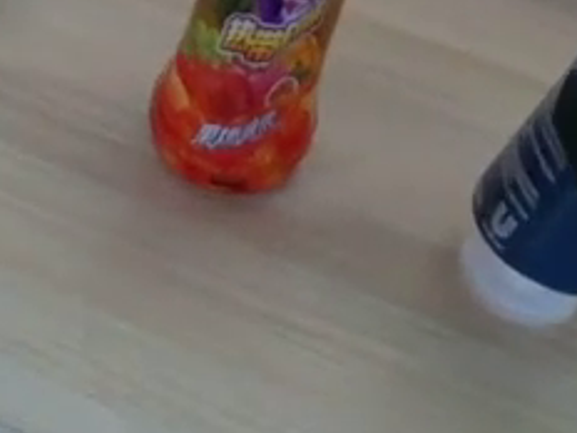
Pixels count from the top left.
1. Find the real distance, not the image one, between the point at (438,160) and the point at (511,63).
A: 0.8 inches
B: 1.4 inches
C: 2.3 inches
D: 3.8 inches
D
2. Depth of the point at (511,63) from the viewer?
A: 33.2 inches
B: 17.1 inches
B
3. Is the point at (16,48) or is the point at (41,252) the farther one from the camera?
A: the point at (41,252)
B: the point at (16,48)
B
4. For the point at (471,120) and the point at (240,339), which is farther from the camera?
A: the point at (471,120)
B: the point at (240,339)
A
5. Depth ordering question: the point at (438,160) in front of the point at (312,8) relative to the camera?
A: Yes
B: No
B
